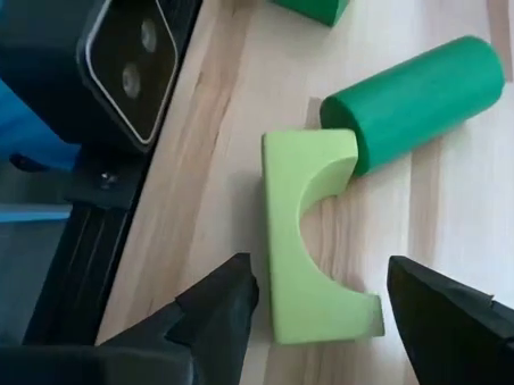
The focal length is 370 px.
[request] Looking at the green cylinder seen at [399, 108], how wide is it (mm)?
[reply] about 27 millimetres
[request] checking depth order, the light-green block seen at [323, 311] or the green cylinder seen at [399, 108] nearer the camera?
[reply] the light-green block
